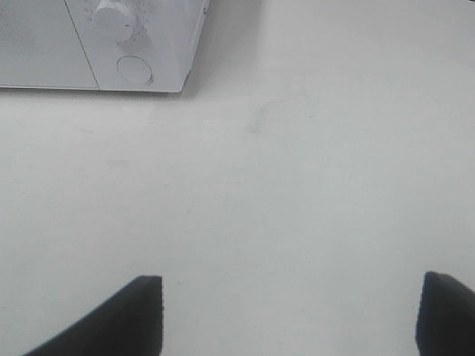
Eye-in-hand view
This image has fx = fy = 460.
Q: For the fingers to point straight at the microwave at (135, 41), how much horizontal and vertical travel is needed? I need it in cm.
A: left: 14.5; up: 4.5
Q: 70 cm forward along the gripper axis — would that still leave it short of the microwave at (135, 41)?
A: No.
